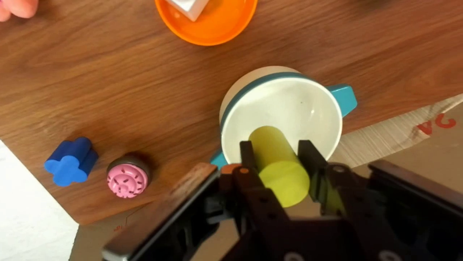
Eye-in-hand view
For the teal handle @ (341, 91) and the yellow cylinder @ (283, 175) to be equally far from the camera by moving only the yellow cylinder @ (283, 175), should the yellow cylinder @ (283, 175) go away from the camera or toward the camera?
away from the camera

If I put my fingers on the right side of the teal handle, from the camera's view, are they between the teal handle and the blue block @ (69, 163)?
no

To push the blue block @ (69, 163) away from the yellow cylinder @ (283, 175), which side of the blue block @ (69, 163) does my hand go on, right or left, from the camera's view?
right

Which side, right or left, should the arm veer to avoid clipping the teal handle?
left

